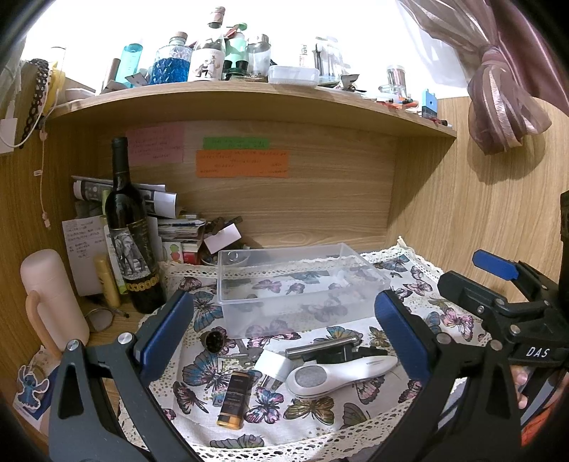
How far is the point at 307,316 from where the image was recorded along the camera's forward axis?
0.965ft

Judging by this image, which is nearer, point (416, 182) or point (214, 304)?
point (214, 304)

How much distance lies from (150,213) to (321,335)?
0.351 m

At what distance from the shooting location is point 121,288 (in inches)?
12.32

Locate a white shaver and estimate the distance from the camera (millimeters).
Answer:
(338, 375), 197 millimeters

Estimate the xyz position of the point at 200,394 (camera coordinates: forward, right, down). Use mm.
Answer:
(184, -96, 188)

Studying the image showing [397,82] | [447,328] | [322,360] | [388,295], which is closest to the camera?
[388,295]

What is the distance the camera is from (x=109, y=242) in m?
0.286

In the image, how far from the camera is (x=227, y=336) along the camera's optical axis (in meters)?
0.282

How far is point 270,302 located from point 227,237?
0.671ft

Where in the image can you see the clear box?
(302, 284)

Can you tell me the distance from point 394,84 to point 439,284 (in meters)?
0.540

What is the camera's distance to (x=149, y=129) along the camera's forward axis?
0.379 m

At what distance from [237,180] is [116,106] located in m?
0.308

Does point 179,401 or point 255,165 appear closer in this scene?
point 179,401

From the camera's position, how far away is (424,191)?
456 millimetres

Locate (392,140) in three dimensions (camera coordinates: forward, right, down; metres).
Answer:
(0.529, 0.304, -0.252)

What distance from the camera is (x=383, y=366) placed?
213 millimetres

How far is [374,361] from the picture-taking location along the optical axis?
218 millimetres
